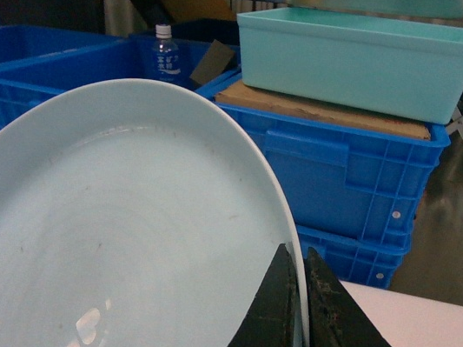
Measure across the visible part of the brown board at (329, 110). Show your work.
Physical span ≈ 28.4 cm
Edge pixels: (222, 89), (428, 130)
Span in the image = √((428 − 222)² + (130 − 89)²) = 210 px
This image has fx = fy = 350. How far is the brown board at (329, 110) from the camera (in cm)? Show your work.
Distance = focal length × physical span ÷ span in the image = 350 × 28.4 ÷ 210 = 47.3 cm
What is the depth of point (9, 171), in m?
0.143
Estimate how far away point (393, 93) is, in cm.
45.4
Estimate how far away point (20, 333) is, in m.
0.126
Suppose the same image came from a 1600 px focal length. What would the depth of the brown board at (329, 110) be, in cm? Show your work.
Distance = focal length × physical span ÷ span in the image = 1600 × 28.4 ÷ 210 = 216.4 cm
